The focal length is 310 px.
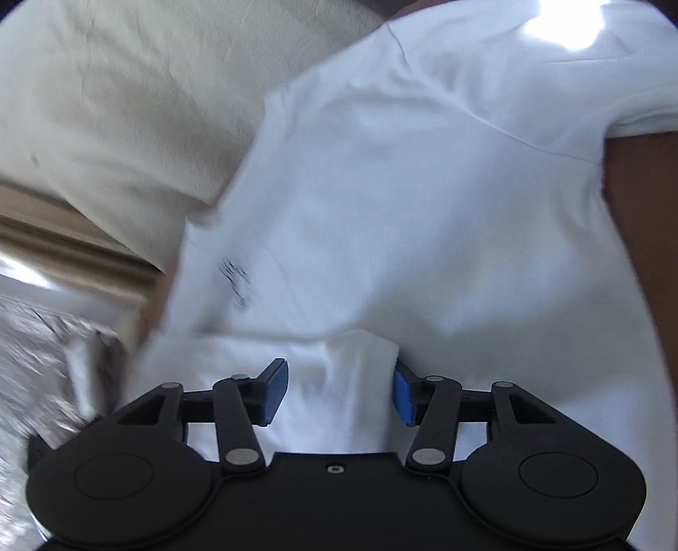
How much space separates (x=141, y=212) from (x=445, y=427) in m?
0.735

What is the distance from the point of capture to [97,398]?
0.424 metres

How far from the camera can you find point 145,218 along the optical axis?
61.6 centimetres

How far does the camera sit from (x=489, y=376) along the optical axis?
109 mm

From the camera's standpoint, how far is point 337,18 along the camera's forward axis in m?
0.305

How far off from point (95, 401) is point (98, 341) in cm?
12.1

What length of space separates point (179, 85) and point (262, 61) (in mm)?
141

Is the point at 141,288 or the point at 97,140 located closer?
the point at 97,140

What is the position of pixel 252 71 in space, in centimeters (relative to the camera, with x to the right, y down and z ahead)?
(-12.0, -31.1, 36.7)

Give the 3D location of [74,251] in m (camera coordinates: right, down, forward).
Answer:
(-0.961, -0.113, 0.837)

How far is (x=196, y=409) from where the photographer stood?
3.20 inches

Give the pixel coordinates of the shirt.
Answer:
(360, 373)

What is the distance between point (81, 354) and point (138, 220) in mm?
338

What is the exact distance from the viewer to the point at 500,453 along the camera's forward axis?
0.163 feet

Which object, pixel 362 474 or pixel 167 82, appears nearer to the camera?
pixel 362 474

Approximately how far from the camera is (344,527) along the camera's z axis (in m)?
0.037

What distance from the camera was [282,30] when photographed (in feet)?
1.043
